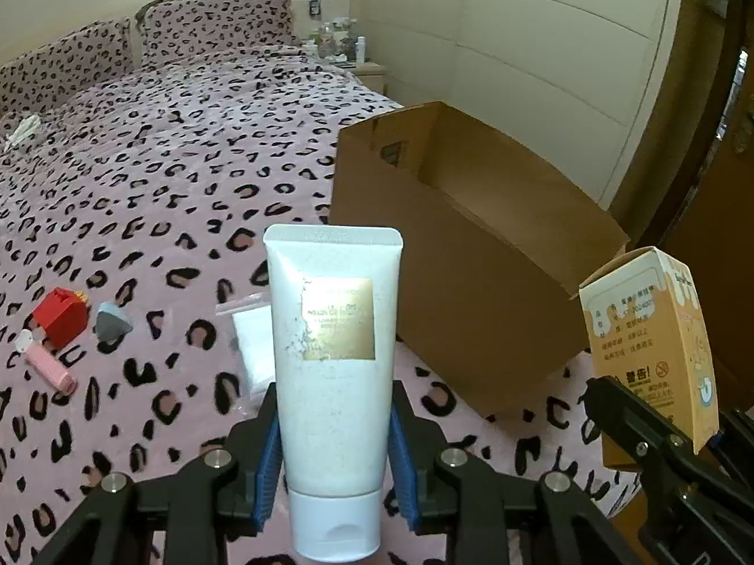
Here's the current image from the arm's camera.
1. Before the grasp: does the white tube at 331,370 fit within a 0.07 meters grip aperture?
yes
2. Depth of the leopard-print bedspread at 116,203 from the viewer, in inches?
18.4
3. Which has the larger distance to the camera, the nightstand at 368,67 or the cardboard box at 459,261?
nightstand
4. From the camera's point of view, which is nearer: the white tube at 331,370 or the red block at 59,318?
white tube
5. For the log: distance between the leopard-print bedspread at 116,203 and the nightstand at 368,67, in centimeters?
153.1
